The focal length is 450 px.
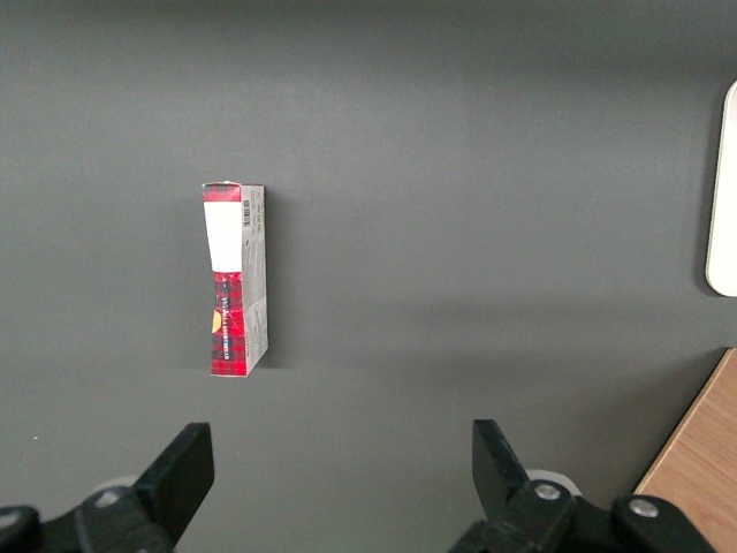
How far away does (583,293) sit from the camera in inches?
22.06

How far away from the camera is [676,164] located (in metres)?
0.532

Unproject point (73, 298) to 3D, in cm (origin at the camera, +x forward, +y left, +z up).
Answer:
(56.1, 37.7, -2.1)

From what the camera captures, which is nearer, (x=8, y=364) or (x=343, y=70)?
(x=343, y=70)

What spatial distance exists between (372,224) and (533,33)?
0.283 m

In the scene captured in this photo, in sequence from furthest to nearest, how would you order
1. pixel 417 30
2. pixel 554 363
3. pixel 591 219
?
pixel 554 363
pixel 591 219
pixel 417 30

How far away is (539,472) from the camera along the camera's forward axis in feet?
2.014

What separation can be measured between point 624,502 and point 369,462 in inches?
21.71

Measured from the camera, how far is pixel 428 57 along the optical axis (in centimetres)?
50.9

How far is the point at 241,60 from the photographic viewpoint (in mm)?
510

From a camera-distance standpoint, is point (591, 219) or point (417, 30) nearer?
point (417, 30)

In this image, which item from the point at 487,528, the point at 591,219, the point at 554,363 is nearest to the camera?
the point at 487,528

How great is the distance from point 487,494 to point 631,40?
22.67 inches

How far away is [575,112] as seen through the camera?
52.0 cm

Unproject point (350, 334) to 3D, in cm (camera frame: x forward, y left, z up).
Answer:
(57.1, 2.7, -6.7)

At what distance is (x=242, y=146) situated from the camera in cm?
52.6

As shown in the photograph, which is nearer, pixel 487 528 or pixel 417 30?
pixel 487 528

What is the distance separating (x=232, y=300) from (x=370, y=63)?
30.9 centimetres

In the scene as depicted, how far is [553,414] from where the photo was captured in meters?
0.593

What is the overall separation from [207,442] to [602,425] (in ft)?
1.969

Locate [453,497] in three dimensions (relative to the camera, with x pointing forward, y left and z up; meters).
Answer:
(0.618, -0.113, -0.298)

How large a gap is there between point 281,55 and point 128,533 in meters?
0.529

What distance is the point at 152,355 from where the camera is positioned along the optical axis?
22.63 inches
